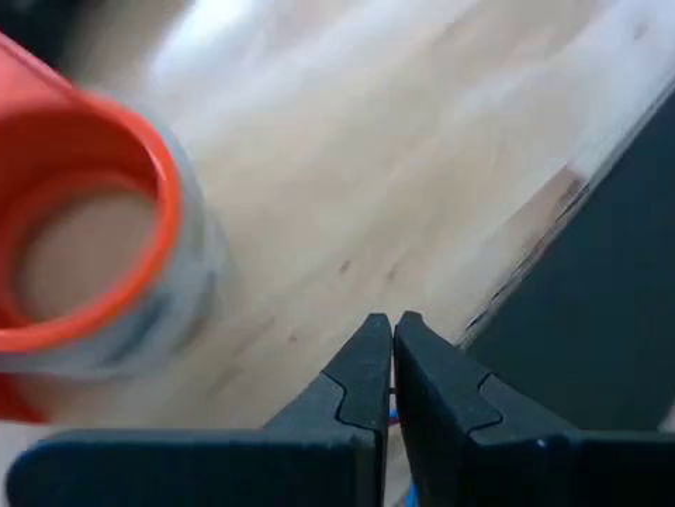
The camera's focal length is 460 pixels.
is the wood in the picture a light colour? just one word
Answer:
yes
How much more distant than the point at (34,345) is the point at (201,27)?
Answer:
about 4.5 inches
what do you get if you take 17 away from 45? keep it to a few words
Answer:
you get 28
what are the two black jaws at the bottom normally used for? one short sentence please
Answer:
they're used for gripping and picking things up.
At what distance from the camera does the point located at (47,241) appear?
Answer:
about 7.3 inches
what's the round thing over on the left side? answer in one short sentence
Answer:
it looks like a roll of clear tape on an orange dispenser.
